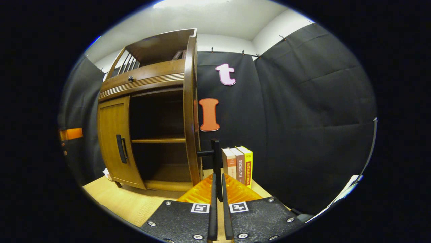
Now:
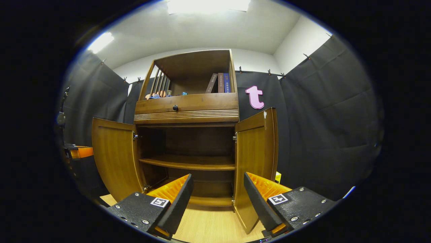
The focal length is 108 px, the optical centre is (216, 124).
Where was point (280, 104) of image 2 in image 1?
[253, 82]
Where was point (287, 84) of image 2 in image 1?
[262, 64]
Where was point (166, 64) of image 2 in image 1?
[136, 49]
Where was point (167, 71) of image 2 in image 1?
[137, 55]
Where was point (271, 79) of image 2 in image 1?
[245, 58]
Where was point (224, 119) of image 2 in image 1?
[172, 83]
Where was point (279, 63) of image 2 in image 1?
[256, 47]
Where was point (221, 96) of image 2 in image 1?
[173, 63]
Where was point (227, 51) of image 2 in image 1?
[192, 30]
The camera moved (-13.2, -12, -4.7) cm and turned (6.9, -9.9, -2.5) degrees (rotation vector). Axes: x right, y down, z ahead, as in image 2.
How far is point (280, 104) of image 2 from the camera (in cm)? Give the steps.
Same point in image 1: (253, 82)
Lens distortion: too large to triangulate
Depth ~ 109.6 cm
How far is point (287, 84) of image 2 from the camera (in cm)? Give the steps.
Same point in image 1: (262, 64)
Lens distortion: too large to triangulate
Depth ~ 110.5 cm
